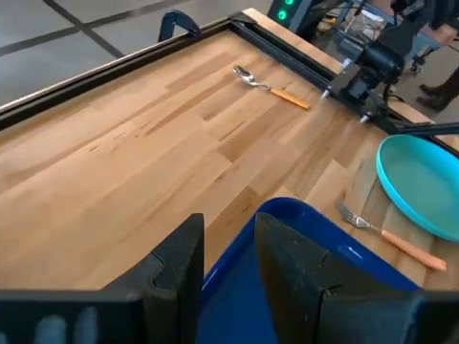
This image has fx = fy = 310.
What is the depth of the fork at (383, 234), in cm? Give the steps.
Actual span ≈ 19.9 cm
Opposite edges: (337, 208), (445, 270)
Span in the image = √((445 - 337)² + (270 - 208)²) = 125 px
Distance = focal length · actual span / span in the image = 310 · 19.9 / 125 = 49.4 cm
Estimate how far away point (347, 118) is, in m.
0.720
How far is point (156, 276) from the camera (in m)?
0.063
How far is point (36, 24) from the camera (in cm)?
209.1
